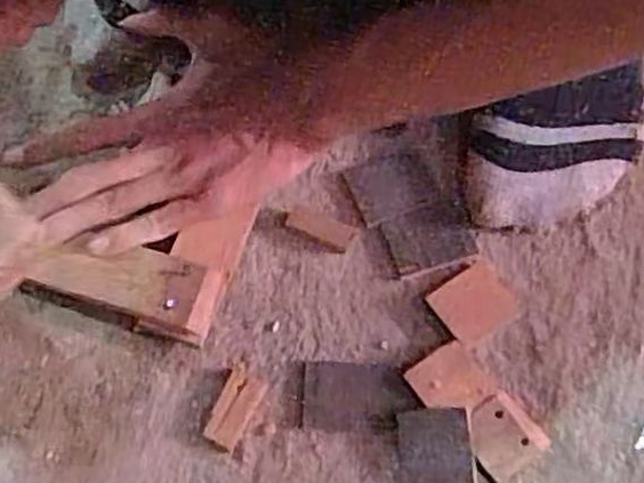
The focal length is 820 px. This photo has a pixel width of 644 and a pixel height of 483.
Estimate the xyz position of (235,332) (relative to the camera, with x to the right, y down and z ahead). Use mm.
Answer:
(-47, 49, 447)

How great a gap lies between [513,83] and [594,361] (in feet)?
0.506

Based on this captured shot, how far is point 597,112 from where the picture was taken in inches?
18.25

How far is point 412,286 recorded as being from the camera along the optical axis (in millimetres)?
454

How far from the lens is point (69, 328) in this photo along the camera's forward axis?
1.459 ft

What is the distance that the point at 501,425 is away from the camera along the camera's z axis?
1.365 feet

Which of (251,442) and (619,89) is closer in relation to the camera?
(251,442)

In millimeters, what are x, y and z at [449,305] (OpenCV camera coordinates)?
(69, 34, 447)

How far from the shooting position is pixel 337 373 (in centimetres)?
43.5

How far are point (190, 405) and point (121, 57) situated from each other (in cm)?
22.3

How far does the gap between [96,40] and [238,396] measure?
0.240m

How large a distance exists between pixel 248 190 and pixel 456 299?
0.128 metres

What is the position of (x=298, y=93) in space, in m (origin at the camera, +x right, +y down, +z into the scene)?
(-0.013, -0.081, 0.446)

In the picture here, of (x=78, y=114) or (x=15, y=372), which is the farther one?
(x=78, y=114)

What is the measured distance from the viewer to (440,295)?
0.449 metres

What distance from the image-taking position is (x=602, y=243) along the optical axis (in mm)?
462

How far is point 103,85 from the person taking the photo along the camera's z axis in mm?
510

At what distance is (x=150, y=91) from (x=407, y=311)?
20.8 centimetres

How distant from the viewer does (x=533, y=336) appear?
443mm

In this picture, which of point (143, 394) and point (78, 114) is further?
point (78, 114)

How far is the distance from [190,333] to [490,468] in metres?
0.164
